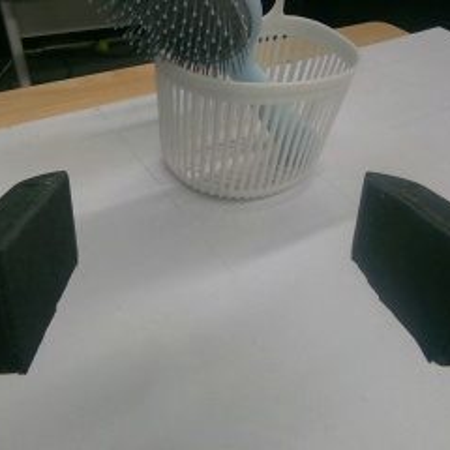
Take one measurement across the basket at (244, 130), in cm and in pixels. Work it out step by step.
Physical span: about 14.9 cm
Edges: (164, 152), (359, 56)
Span in pixels = sqrt((359 - 164)^2 + (152 - 56)^2) = 217 px
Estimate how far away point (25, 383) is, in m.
0.197
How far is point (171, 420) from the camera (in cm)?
19.1
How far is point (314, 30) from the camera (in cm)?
30.5
